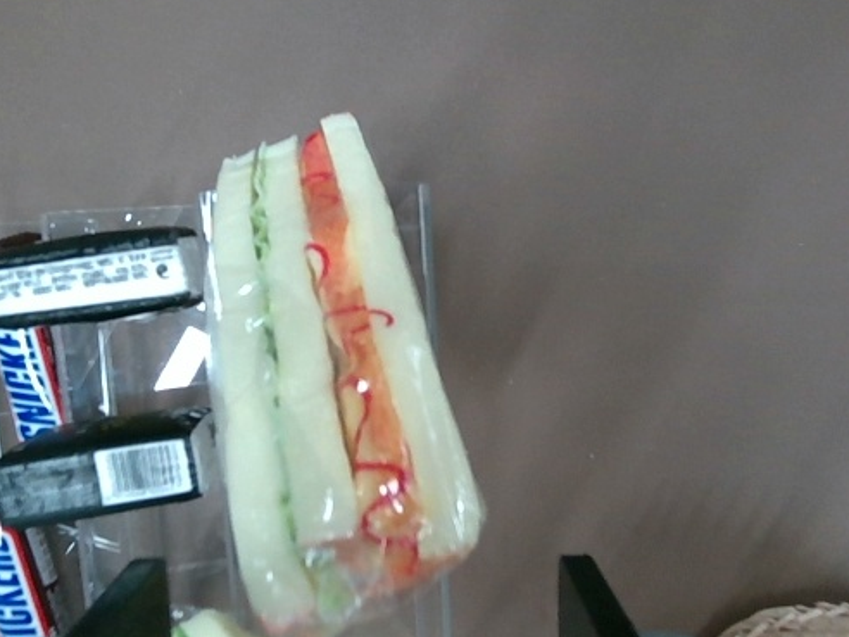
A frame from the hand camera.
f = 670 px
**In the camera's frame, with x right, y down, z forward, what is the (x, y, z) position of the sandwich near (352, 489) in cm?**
(-1.4, 3.6, 15.4)

